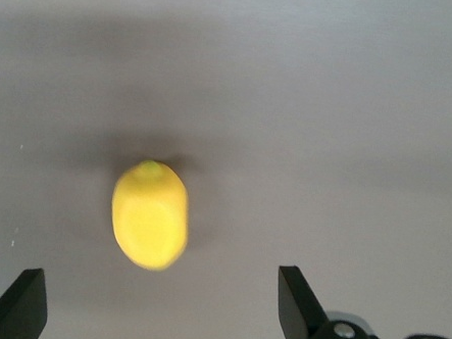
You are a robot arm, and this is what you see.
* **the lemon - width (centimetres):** 5.6
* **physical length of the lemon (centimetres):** 8.4
